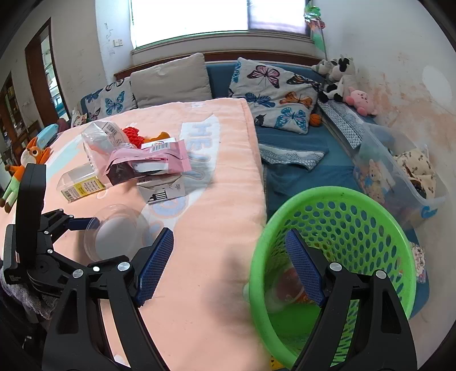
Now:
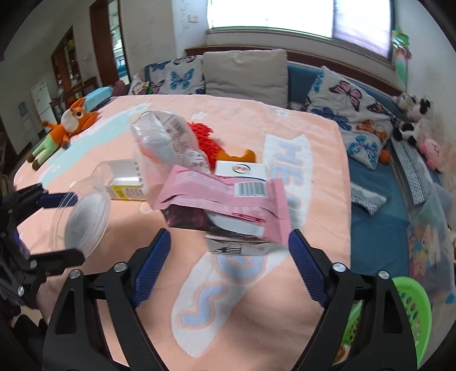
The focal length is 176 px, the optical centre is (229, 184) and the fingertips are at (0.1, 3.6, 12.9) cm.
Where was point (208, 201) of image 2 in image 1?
[131, 157]
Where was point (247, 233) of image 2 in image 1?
[158, 169]
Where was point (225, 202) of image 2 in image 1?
[142, 156]
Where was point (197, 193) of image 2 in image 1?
[124, 155]
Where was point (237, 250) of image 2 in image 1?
[163, 194]
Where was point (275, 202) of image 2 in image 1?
[177, 151]
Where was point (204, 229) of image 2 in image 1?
[134, 178]
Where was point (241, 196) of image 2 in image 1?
[153, 151]
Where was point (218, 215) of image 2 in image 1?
[138, 163]
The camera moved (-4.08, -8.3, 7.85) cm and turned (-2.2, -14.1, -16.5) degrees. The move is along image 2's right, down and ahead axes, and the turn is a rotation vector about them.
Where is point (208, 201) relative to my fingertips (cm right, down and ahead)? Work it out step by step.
Same point in image 1: (131, 157)
Lens distortion: too large to triangulate
Depth ≈ 14.2 cm
Right of the camera = (x - centre x) × depth / focal length = (208 - 229) × 14.2 / 176 = -1.7 cm
Down from the camera = (y - centre y) × depth / focal length = (201 - 184) × 14.2 / 176 = 1.4 cm
From the fingertips = (right, down, depth) - fingertips = (-1.7, 1.4, 14.2) - (0.1, 3.6, 12.9) = (-1.8, -2.2, 1.3) cm
Is that point where the fingertips would close? no
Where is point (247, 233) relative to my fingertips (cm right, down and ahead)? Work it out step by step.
Same point in image 1: (158, 169)
Lens distortion: small
Without the rotation = (158, 169) rotated by (2.2, 14.1, 16.5) degrees = (211, 151)
Shift in y = 151 - 233 = -82 px
Pixels from centre = 151 - 184 = -33 px
Depth = (focal length × move down - pixels from centre × move ahead) / shift = (176 × (-8.3) - (-33) × 7.85) / (-82) = (-1460.8 - (-259.05)) / (-82) = -1201.75 / (-82) = 14.7 cm
Right of the camera ≈ 1.5 cm
Down from the camera ≈ 4.3 cm
From the fingertips = (right, down, depth) - fingertips = (1.5, 4.3, 14.7) - (0.1, 3.6, 12.9) = (1.4, 0.7, 1.8) cm
Is that point where the fingertips would close? maybe
